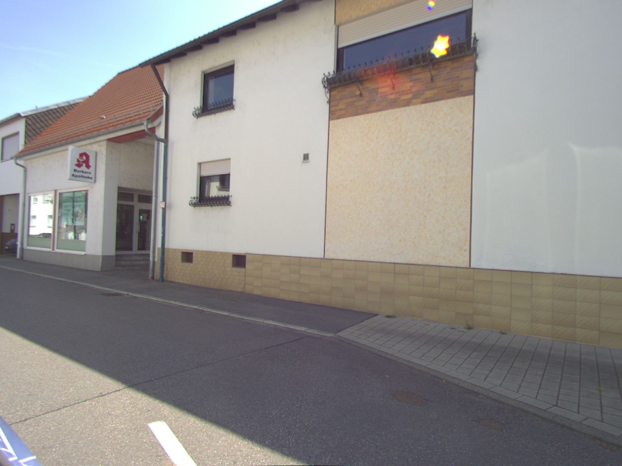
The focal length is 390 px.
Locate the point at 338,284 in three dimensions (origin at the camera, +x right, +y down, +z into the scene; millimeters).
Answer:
(605, 1111, 8598)

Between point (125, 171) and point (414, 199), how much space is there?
41.3ft

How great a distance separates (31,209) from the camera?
19.8 metres

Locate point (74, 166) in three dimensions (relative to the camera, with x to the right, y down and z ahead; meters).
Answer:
(-9.08, -2.49, 14.76)

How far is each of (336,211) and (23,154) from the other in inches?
731

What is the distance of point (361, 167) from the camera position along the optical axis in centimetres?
839

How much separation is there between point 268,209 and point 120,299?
14.2 feet

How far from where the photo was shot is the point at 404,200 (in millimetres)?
7804

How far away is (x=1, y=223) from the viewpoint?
22594mm

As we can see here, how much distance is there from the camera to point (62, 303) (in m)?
8.51

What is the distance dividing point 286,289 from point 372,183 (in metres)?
3.24

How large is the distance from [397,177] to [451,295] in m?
2.47

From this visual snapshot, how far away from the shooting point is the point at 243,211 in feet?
34.2

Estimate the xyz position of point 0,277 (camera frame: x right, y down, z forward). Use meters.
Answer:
(-10.79, 1.48, 13.29)

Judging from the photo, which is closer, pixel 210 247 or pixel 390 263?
pixel 390 263

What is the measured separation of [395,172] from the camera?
7930mm

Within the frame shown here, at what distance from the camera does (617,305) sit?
19.1ft

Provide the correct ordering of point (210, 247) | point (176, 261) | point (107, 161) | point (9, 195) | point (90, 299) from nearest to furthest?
point (90, 299), point (210, 247), point (176, 261), point (107, 161), point (9, 195)

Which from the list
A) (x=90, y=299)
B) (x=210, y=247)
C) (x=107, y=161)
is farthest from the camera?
(x=107, y=161)

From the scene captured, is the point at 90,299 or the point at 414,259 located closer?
the point at 414,259

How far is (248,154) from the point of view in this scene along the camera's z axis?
409 inches

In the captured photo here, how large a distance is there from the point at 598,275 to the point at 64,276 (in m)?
15.5
